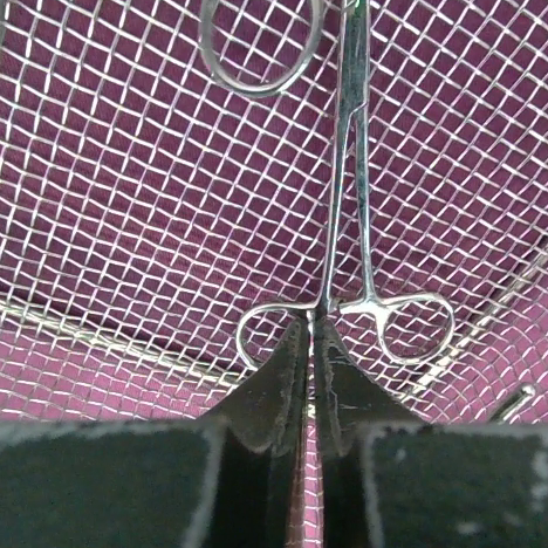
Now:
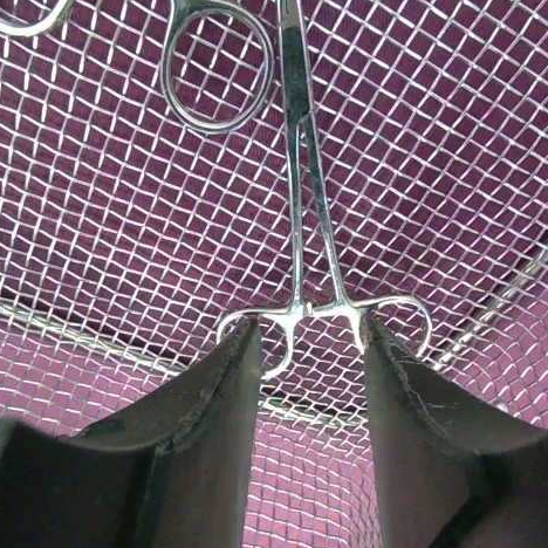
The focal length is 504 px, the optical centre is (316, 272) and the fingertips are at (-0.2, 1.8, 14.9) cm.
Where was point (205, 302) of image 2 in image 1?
[217, 289]
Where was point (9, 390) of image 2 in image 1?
[4, 391]
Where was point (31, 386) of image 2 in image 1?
[26, 387]
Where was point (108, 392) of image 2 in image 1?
[109, 391]
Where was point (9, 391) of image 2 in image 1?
[4, 392]
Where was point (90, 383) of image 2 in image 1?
[90, 382]
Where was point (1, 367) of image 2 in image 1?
out of view
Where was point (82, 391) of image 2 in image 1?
[82, 390]
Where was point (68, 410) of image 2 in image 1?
[68, 411]
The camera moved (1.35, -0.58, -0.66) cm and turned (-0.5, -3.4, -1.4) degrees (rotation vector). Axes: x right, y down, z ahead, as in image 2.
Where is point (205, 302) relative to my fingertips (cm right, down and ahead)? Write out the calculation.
Match in image 1: (217, 289)
Lens distortion: small
With the camera's turn undone = (217, 289) rotated by (0.5, 3.4, 1.4) degrees = (247, 282)
Shift in x = 247 - 205 = 42 px
Pixels from centre = 247 - 316 = -69 px
Depth = (focal length · move right - pixels from centre · move ahead) / shift = (504 · 1.35 - (-69) · (-0.66)) / 42 = (680.4 - 45.54) / 42 = 634.86 / 42 = 15.1 cm
Right of the camera = (x - centre x) · depth / focal length = (205 - 316) · 15.1 / 504 = -3.3 cm
Down from the camera = (y - centre y) · depth / focal length = (302 - 272) · 15.1 / 504 = 0.9 cm
From the fingertips = (right, down, depth) - fingertips = (-3.3, 0.9, 15.1) - (-0.2, 1.8, 14.9) = (-3.1, -0.9, 0.2) cm
Is that point where the fingertips would close? maybe
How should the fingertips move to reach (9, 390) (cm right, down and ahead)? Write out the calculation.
Match in image 1: (4, 391)
Lens distortion: small
With the camera's turn undone = (4, 391) rotated by (0.5, 3.4, 1.4) degrees = (42, 375)
Shift in x = 42 - 9 = 33 px
Pixels from centre = 42 - 316 = -274 px
Depth = (focal length · move right - pixels from centre · move ahead) / shift = (504 · 1.35 - (-274) · (-0.66)) / 33 = (680.4 - 180.84) / 33 = 499.56 / 33 = 15.1 cm
Right of the camera = (x - centre x) · depth / focal length = (9 - 316) · 15.1 / 504 = -9.2 cm
Down from the camera = (y - centre y) · depth / focal length = (390 - 272) · 15.1 / 504 = 3.5 cm
From the fingertips = (right, down, depth) - fingertips = (-9.2, 3.5, 15.1) - (-0.2, 1.8, 14.9) = (-9.0, 1.7, 0.2) cm
Is that point where the fingertips would close? no
